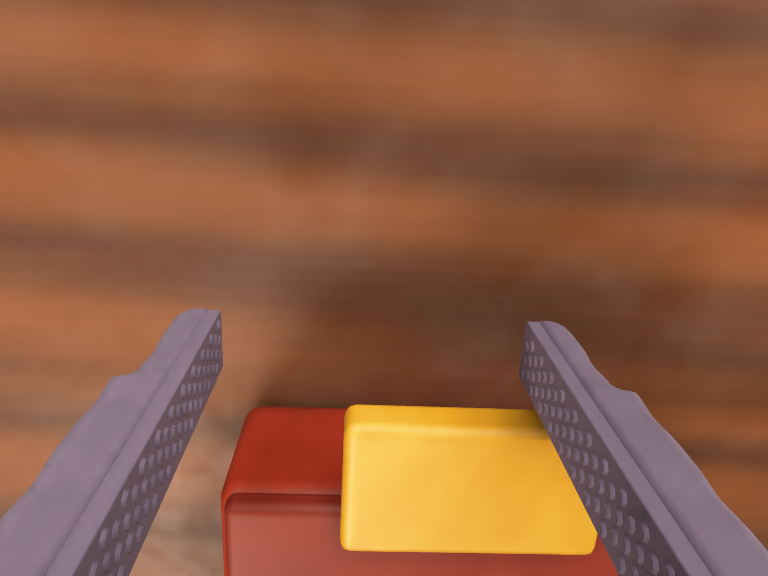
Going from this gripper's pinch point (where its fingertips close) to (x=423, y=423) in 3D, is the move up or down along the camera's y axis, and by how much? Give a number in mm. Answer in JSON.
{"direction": "down", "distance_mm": 19}

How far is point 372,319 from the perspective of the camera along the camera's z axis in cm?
20.9

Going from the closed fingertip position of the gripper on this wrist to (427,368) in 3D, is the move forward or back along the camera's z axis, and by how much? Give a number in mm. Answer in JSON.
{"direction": "forward", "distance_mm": 49}

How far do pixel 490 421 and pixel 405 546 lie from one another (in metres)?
0.042

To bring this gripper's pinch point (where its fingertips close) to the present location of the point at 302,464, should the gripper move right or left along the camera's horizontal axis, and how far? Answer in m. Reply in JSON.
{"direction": "left", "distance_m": 0.022}

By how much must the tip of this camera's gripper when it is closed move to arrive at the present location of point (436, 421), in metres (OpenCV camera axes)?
(0.016, 0.019, -0.012)

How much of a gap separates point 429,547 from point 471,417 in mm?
38

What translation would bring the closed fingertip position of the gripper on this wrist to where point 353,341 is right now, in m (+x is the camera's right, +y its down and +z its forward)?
(-0.008, 0.003, 0.044)

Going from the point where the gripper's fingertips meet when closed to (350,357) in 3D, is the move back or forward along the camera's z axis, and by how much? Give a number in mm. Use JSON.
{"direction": "forward", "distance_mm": 46}

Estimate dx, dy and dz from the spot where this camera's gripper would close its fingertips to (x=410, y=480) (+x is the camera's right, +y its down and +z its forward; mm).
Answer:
(9, 34, -10)

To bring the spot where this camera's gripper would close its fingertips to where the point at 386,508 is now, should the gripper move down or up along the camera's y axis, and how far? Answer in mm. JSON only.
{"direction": "down", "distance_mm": 42}

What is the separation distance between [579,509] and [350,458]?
0.204 ft

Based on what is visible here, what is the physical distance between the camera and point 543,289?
0.208 meters

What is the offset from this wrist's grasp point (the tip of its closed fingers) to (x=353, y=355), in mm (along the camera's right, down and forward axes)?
(-8, 8, 46)

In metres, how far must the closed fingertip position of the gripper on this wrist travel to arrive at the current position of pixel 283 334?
0.053

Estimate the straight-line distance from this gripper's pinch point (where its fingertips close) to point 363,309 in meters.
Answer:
0.041

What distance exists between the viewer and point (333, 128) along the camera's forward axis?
187 millimetres

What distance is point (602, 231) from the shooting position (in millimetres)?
201

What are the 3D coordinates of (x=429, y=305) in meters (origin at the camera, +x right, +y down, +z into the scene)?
(0.015, 0.006, 0.208)

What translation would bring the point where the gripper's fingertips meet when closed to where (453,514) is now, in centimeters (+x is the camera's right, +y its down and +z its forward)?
(2.1, 4.4, -0.6)
